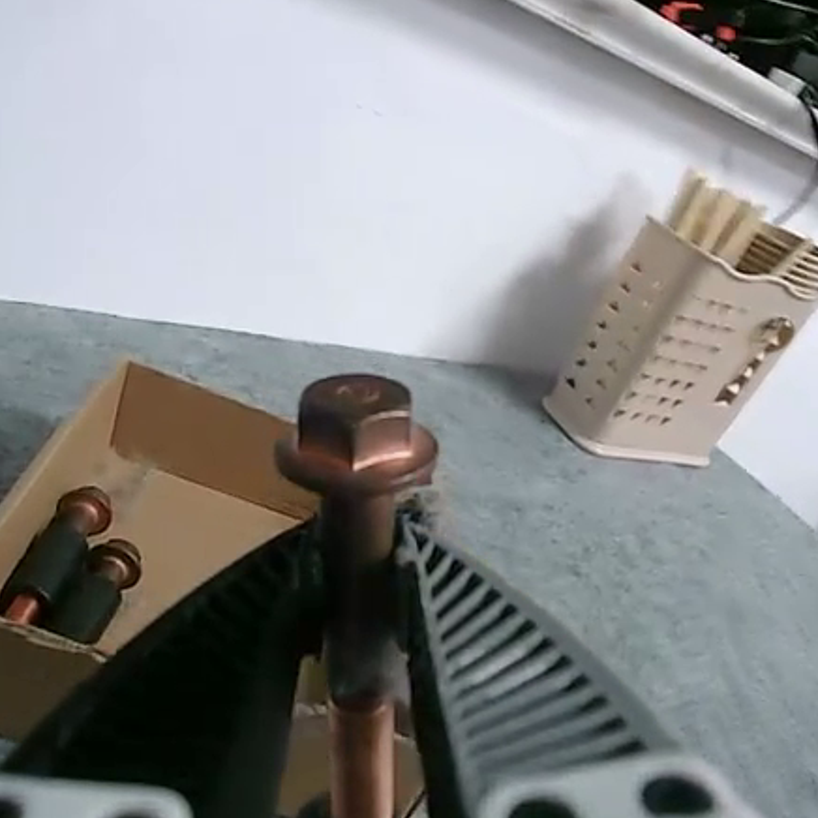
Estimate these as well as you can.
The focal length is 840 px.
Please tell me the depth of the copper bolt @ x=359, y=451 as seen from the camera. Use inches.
Around 4.4 inches
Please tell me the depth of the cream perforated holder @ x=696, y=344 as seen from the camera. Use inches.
Around 24.5 inches
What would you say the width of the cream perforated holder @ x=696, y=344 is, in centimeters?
Around 14.9 centimeters
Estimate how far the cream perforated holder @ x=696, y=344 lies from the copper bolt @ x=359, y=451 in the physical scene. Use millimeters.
Around 563 millimeters
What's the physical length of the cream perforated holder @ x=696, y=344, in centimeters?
Around 22.8 centimeters
